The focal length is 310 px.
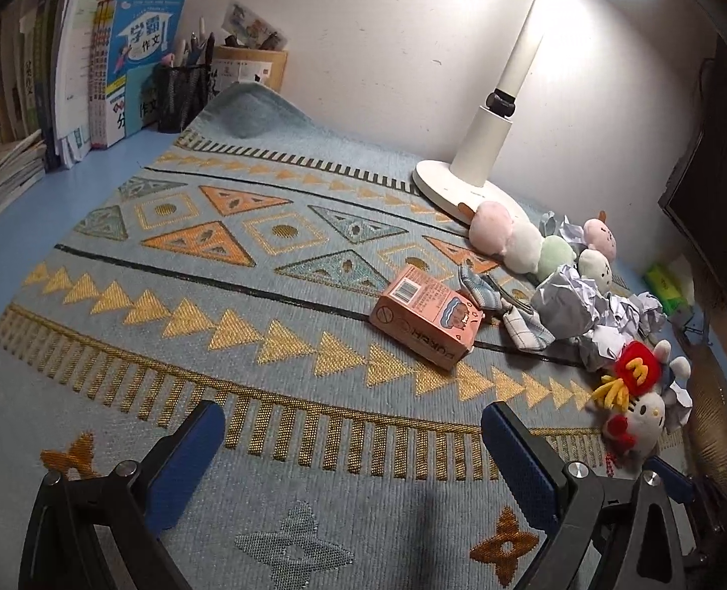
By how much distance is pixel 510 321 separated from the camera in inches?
7.68

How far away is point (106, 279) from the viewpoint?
13.9 centimetres

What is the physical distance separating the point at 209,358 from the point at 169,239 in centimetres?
10.0

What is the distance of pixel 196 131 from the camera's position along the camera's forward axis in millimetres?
282

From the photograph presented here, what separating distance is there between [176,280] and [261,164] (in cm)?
17.6

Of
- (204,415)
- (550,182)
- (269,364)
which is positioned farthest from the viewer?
(550,182)

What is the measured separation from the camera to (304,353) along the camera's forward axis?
14.8 cm

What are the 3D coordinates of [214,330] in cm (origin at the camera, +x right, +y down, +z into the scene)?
(-7.4, 1.7, 14.2)

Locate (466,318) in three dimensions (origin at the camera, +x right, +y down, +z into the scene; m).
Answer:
(0.059, 0.013, 0.170)

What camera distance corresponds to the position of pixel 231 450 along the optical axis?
105mm

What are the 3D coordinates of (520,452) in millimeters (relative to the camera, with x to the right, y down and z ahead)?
(48, 47, 76)

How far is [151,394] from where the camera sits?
10.8 centimetres

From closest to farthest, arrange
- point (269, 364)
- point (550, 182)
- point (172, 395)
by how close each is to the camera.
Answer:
point (172, 395) < point (269, 364) < point (550, 182)

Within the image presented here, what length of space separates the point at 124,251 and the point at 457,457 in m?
0.231

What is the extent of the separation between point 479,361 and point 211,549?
0.172 metres

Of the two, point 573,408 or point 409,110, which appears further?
point 409,110

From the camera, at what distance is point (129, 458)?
8.6 centimetres

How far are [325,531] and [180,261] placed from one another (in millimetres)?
166

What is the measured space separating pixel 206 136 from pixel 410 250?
0.270 m

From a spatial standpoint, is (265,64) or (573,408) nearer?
(573,408)

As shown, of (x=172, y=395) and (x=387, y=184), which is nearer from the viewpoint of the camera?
(x=172, y=395)

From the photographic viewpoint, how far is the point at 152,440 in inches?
3.74

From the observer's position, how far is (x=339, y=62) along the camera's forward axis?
0.319 m
